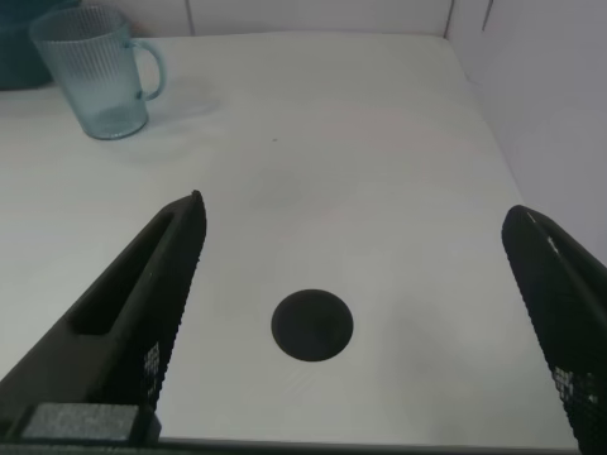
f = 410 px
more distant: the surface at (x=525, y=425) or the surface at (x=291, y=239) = The surface at (x=291, y=239).
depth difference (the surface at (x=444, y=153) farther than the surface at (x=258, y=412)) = 0.185 metres.
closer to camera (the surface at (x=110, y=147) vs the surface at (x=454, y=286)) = The surface at (x=454, y=286).
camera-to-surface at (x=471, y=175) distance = 0.415 metres.
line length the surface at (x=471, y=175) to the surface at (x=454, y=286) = 0.147 metres.
